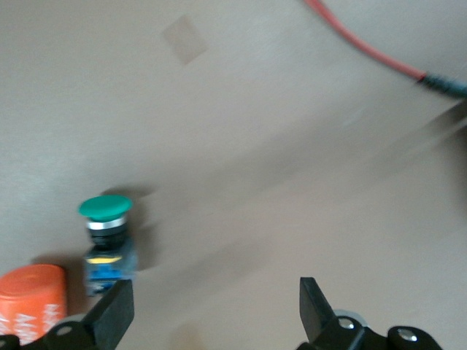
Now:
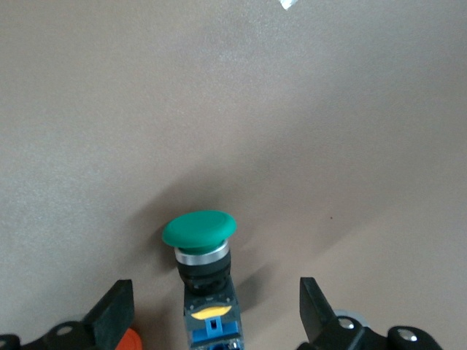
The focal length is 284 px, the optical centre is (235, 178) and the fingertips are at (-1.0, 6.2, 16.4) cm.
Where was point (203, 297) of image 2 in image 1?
[103, 250]
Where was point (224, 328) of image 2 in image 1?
[114, 273]
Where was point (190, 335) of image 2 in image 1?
[89, 274]
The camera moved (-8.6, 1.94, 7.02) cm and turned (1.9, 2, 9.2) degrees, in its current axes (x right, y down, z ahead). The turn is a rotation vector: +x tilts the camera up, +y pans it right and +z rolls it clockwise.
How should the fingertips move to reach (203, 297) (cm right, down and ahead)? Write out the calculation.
Same point in image 1: (103, 250)
Lens distortion: small
With the camera's turn undone = (103, 250) rotated by (-1.9, -2, -9.2) degrees = (104, 283)
Disparity in x = 104 - 203 = -99 px
Pixels from centre = 104 - 235 = -131 px
Depth = (focal length * move right - pixels from centre * move ahead) / disparity = (284 * (-8.6) - (-131) * 7.02) / (-99) = (-2442.4 - (-919.62)) / (-99) = -1522.78 / (-99) = 15.4 cm
Right of the camera = (x - centre x) * depth / focal length = (203 - 235) * 15.4 / 284 = -1.7 cm
Down from the camera = (y - centre y) * depth / focal length = (297 - 178) * 15.4 / 284 = 6.5 cm
Offset = (right, down, depth) - fingertips = (-1.7, 6.5, 15.4) - (-1.0, 6.2, 16.4) = (-0.7, 0.3, -1.0) cm
Is that point where the fingertips would close? yes
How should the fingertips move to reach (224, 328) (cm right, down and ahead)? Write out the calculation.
Same point in image 1: (114, 273)
Lens distortion: small
With the camera's turn undone = (114, 273) rotated by (-1.9, -2, -9.2) degrees = (119, 305)
Disparity in x = 119 - 224 = -105 px
Pixels from centre = 119 - 235 = -116 px
Depth = (focal length * move right - pixels from centre * move ahead) / disparity = (284 * (-8.6) - (-116) * 7.02) / (-105) = (-2442.4 - (-814.32)) / (-105) = -1628.08 / (-105) = 15.5 cm
Right of the camera = (x - centre x) * depth / focal length = (224 - 235) * 15.5 / 284 = -0.6 cm
Down from the camera = (y - centre y) * depth / focal length = (328 - 178) * 15.5 / 284 = 8.2 cm
Offset = (right, down, depth) - fingertips = (-0.6, 8.2, 15.5) - (-1.0, 6.2, 16.4) = (0.4, 2.0, -0.9) cm
Is that point where the fingertips would close? no
